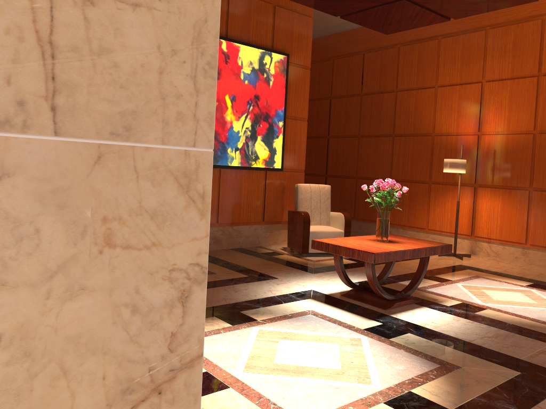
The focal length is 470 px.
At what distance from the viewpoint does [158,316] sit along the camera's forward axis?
79 cm

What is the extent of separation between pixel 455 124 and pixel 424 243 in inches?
147

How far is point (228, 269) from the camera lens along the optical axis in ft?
17.5

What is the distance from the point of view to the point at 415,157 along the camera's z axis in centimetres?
813

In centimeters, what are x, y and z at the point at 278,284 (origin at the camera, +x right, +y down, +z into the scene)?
(6, 100, 475)

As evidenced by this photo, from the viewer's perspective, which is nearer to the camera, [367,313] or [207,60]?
[207,60]

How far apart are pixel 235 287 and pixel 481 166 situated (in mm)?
4627

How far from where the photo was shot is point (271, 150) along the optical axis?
6887mm

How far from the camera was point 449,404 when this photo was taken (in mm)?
2434

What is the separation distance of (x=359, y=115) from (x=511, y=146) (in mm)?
2968

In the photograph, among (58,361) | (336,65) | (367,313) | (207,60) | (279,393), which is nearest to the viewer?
(58,361)

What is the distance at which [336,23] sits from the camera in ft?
31.5

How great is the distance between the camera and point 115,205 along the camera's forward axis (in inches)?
28.7

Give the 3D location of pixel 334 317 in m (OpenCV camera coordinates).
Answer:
(0.49, 1.06, 3.79)

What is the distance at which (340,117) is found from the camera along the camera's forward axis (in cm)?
948

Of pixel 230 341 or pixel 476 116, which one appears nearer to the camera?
pixel 230 341

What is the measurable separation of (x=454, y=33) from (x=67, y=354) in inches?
319

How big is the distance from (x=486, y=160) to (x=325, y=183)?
343cm

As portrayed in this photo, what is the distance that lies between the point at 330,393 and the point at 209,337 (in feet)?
3.33

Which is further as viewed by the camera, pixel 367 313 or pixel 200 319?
pixel 367 313

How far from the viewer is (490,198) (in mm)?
7102

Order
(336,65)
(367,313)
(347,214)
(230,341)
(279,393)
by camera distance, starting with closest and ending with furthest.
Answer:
(279,393) → (230,341) → (367,313) → (347,214) → (336,65)

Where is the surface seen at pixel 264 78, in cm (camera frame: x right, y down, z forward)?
(-12, -153, 673)
